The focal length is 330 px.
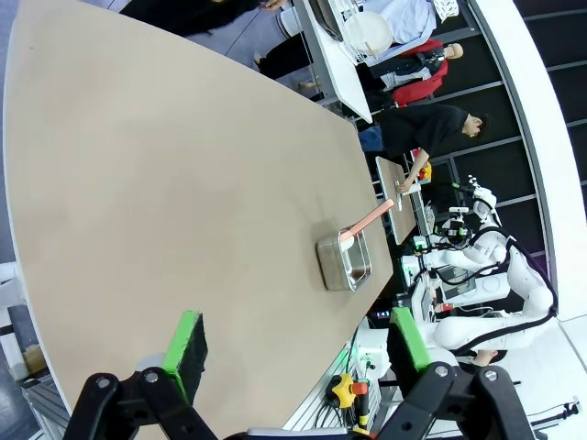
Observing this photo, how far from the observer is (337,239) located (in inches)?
24.71

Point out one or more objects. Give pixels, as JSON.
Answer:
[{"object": "steel pan", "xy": [346, 262]}]

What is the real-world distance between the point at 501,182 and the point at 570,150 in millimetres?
1182

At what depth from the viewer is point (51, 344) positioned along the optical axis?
0.20 m

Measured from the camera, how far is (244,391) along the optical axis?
38.3cm

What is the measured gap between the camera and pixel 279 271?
0.52 m

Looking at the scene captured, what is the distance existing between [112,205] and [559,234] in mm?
5023

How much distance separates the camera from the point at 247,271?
452mm

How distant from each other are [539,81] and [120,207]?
517.5cm

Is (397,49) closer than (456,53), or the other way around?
(397,49)

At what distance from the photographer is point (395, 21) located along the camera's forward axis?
2047 mm

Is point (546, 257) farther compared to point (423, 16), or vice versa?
point (546, 257)

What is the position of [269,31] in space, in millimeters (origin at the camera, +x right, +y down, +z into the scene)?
(-231, -1906, 2902)

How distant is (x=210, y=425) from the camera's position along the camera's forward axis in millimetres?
319

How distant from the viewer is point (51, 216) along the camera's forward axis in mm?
228

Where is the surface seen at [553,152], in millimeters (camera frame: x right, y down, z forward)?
(3556, -988, 3481)

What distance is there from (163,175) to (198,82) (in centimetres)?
17.7

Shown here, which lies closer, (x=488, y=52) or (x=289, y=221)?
(x=289, y=221)
